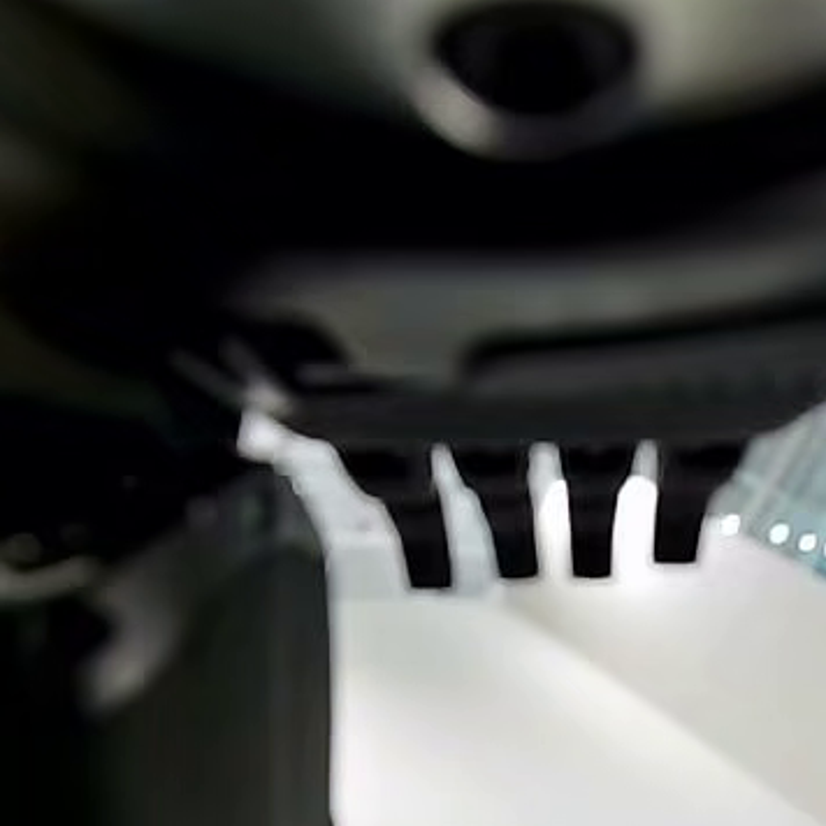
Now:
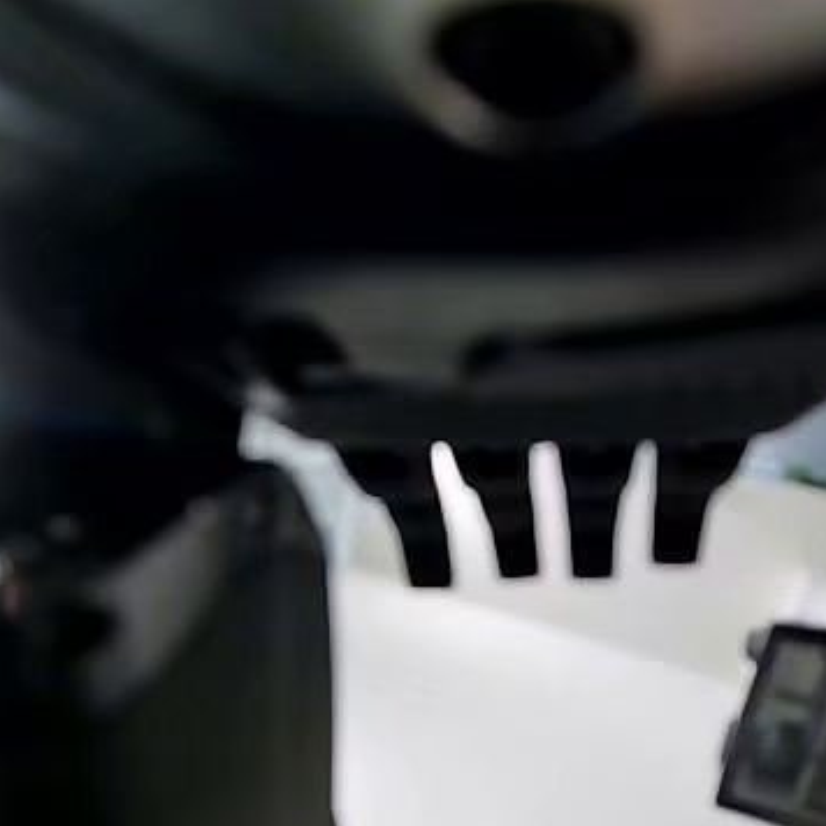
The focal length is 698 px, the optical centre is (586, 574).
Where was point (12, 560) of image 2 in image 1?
on the gripper
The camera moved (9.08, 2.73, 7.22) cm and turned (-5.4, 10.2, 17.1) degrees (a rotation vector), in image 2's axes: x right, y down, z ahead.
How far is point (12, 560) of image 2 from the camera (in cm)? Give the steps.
Match in image 1: it moves with the camera, so can't triangulate
Depth by eye: about 5.6 cm
